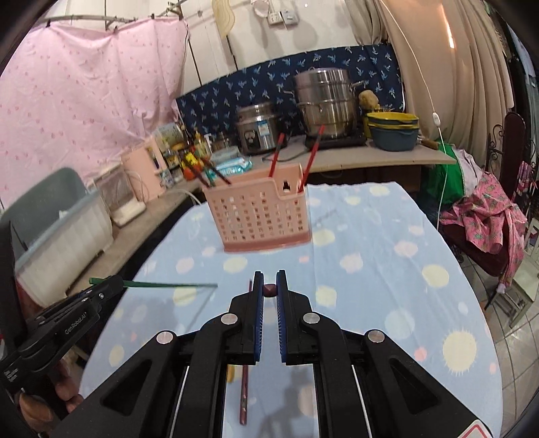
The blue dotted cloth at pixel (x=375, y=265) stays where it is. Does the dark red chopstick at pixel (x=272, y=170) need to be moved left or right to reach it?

Right

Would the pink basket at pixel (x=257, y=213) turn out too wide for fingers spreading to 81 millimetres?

Yep

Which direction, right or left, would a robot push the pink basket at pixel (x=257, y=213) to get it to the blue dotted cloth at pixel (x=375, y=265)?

Right

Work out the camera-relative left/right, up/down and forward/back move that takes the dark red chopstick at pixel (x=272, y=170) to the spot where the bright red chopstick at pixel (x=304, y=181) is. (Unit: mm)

Right 60 millimetres, down 22 millimetres and back 5 millimetres

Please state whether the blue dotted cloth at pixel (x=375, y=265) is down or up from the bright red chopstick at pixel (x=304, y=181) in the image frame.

Down

